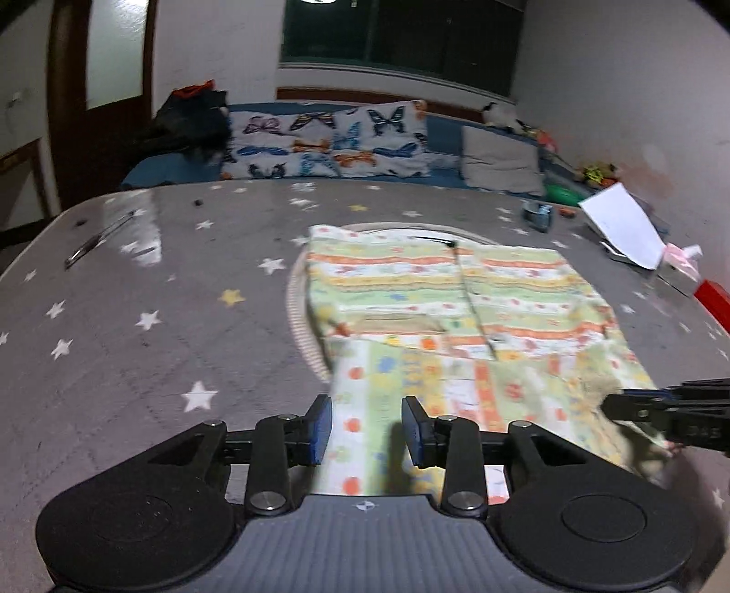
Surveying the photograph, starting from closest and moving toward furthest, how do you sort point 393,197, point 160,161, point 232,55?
1. point 393,197
2. point 160,161
3. point 232,55

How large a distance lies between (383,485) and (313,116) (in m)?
1.893

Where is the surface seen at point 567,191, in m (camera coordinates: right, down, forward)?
(1.273, -0.825, 1.780)

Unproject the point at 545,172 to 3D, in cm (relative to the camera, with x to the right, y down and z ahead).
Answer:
(127.6, -106.6, 202.7)

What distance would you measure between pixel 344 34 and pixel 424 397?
2.860 metres

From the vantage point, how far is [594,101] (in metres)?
1.611

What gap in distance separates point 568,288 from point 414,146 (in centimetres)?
172.0

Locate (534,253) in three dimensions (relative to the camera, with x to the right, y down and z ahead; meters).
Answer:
(0.221, -0.089, 0.406)

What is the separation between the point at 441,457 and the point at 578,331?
0.267 metres

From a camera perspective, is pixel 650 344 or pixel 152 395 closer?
pixel 152 395

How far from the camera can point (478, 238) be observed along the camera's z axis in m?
0.432

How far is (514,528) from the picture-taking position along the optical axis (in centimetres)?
4.8

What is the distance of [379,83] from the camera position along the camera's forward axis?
81.59 inches

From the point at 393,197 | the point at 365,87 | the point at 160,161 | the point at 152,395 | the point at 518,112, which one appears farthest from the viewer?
the point at 518,112

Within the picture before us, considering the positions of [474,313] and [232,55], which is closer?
[474,313]

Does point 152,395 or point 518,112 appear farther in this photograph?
point 518,112

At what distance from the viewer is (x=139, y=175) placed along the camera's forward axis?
1.019m

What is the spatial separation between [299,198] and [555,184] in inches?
83.24

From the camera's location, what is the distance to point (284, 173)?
5.014 ft

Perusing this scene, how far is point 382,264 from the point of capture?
1.124ft

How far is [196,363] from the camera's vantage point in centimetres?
21.3

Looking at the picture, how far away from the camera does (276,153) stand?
1543mm

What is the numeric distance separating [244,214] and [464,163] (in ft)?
6.258
